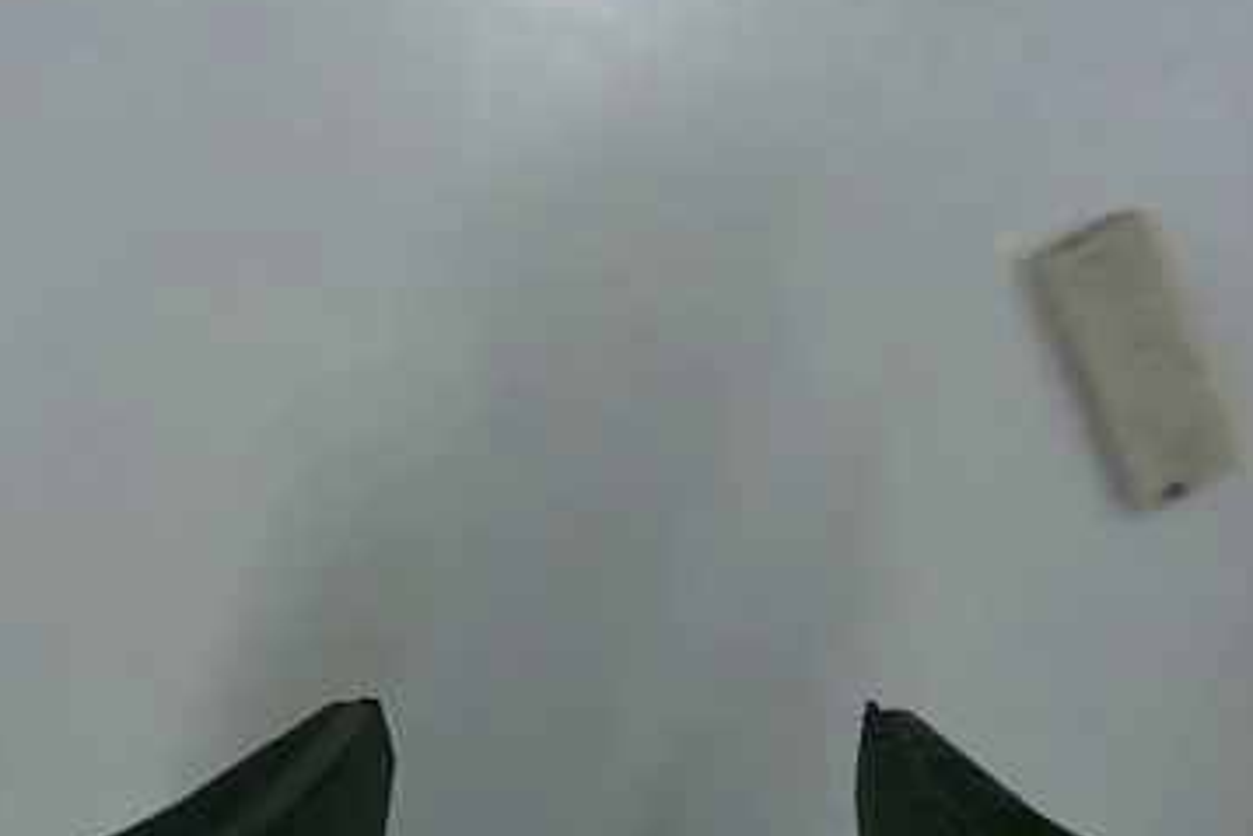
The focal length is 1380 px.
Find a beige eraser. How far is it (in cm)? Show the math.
Pixel: (1104, 278)
Opposite edges: (1085, 230), (1190, 493)
Apparent size = sqrt((1190 - 1085)**2 + (493 - 230)**2) = 283 px
True size ~ 5.4 cm
Distance = focal length * true size / apparent size = 1380 * 5.4 / 283 = 26.3 cm
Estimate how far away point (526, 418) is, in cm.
25.9
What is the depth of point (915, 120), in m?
0.247
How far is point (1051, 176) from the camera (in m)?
0.251
